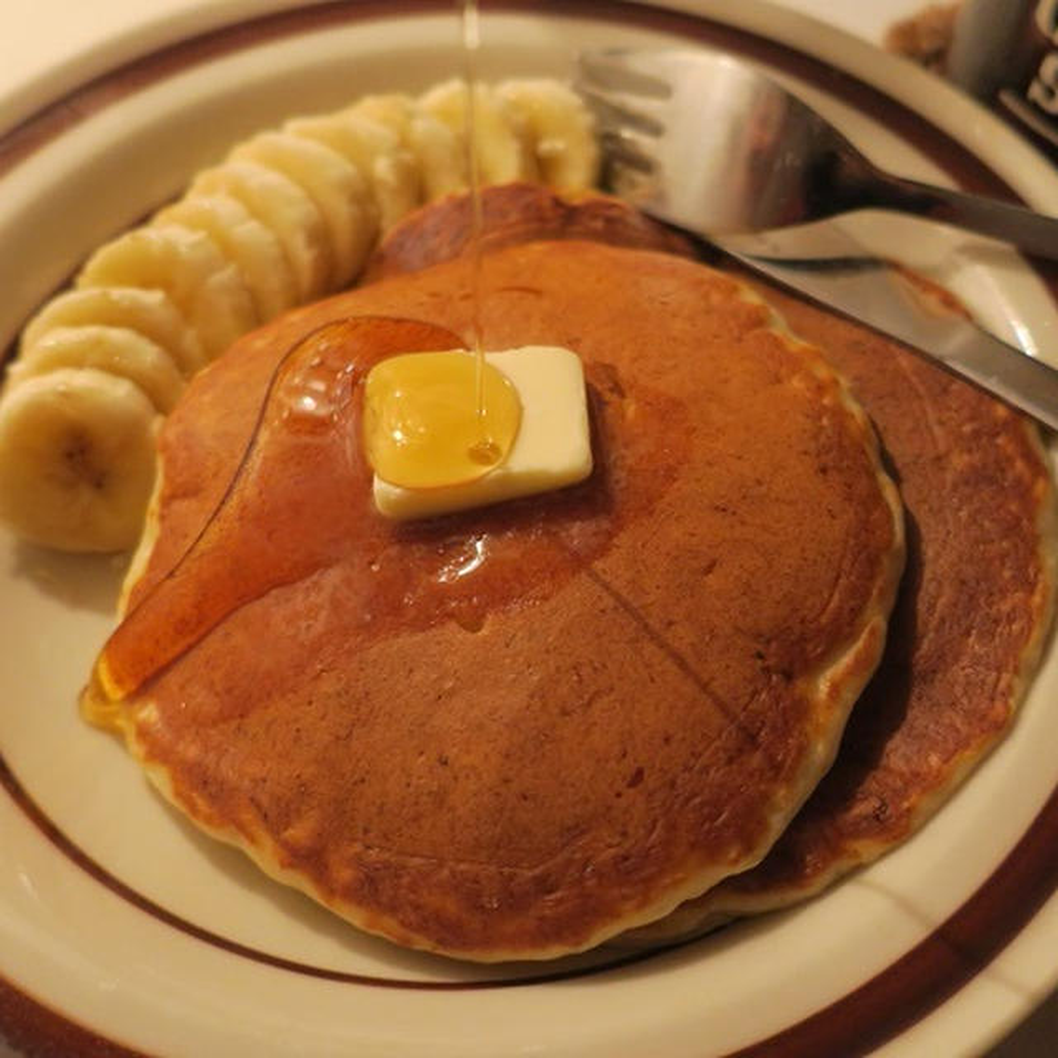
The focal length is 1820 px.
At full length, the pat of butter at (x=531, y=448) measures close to 0.038 m.
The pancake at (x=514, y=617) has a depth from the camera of 0.294 m.
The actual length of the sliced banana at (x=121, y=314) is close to 0.030 m.
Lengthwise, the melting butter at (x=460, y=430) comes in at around 0.037 m.
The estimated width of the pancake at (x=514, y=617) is 0.135 m.
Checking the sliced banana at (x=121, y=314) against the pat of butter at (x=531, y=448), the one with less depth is the pat of butter.
